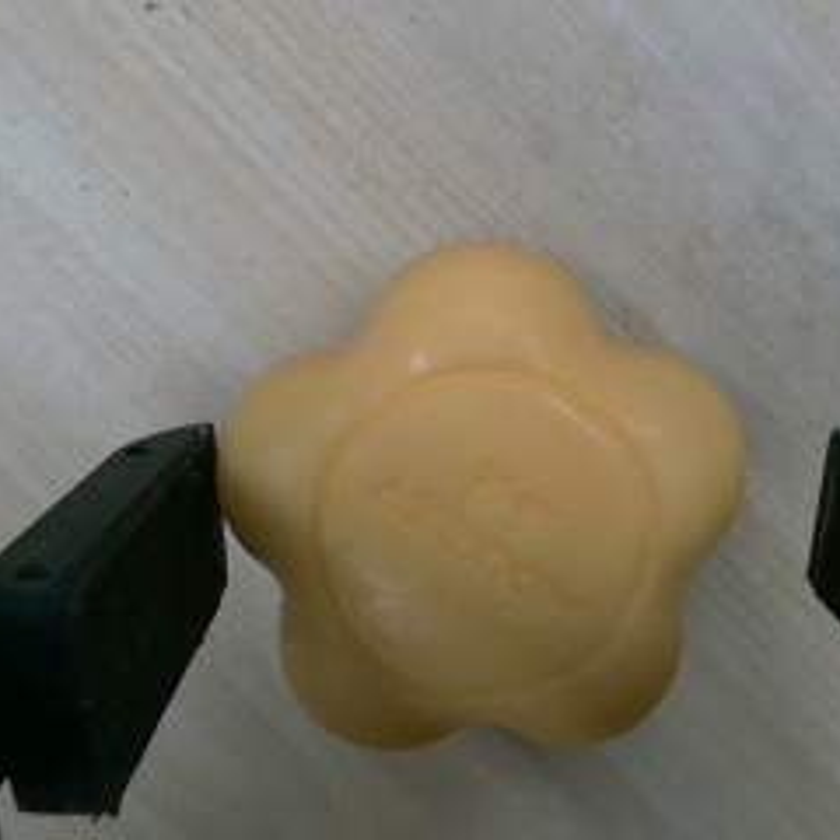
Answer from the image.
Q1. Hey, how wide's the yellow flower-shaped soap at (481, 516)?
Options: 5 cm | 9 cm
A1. 5 cm

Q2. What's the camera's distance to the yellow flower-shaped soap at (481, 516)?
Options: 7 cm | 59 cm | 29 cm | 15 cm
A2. 7 cm

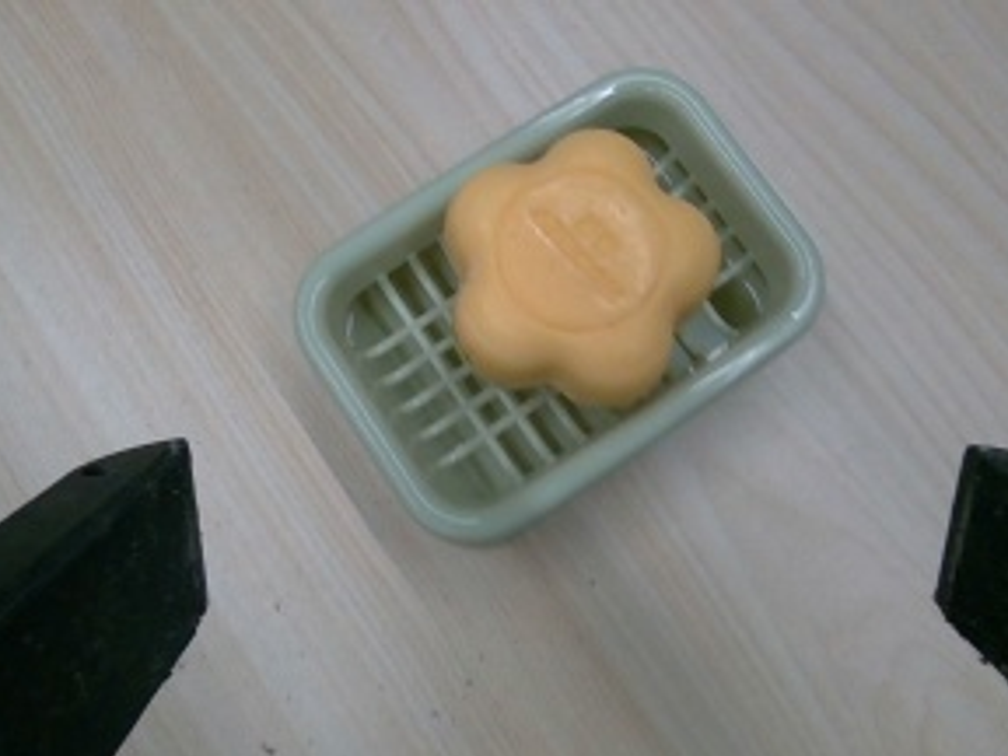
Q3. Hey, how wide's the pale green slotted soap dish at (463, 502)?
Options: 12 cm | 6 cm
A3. 12 cm

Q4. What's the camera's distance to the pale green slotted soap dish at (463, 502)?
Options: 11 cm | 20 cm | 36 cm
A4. 20 cm

